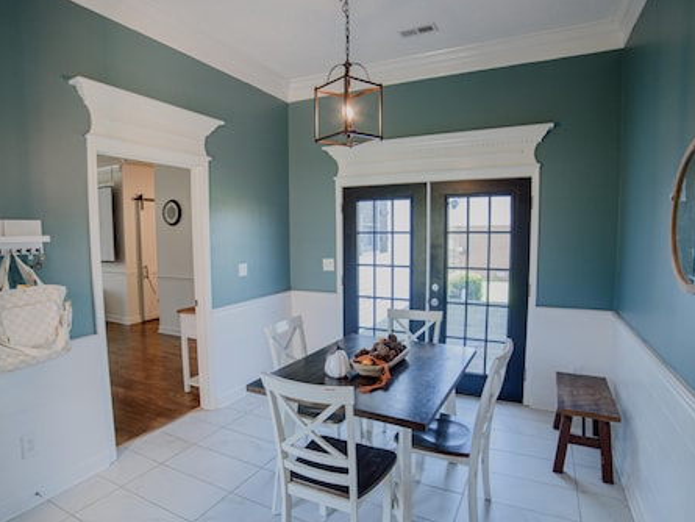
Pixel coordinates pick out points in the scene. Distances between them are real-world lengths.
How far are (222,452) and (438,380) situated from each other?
168cm

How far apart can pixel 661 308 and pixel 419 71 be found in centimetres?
277

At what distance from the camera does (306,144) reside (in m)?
4.45

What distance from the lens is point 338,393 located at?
65.3 inches

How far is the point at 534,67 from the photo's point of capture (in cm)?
358

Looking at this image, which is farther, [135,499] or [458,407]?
[458,407]

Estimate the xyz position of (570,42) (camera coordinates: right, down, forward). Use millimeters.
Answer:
(1741, -1711, 3447)

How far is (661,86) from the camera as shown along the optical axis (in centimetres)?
233

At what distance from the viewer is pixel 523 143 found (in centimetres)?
363

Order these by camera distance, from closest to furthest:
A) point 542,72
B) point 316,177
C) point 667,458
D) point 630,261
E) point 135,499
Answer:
point 667,458
point 135,499
point 630,261
point 542,72
point 316,177

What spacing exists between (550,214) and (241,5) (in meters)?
2.89

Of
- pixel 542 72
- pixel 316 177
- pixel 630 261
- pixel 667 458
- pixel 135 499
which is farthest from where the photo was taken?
pixel 316 177

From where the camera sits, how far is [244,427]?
330 cm

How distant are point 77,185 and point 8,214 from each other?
1.43 feet

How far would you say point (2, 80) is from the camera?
7.01 ft

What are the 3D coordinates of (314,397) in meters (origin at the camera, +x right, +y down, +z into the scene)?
(-0.14, 0.56, 1.71)

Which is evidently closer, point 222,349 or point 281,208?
point 222,349

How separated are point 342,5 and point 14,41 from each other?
6.56 ft

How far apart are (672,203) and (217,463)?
296 centimetres

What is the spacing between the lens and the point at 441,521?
7.46 feet

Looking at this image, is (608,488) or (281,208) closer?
(608,488)

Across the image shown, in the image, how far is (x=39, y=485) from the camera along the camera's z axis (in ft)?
7.56

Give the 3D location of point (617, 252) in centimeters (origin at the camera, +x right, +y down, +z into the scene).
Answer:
(208, -6, 340)
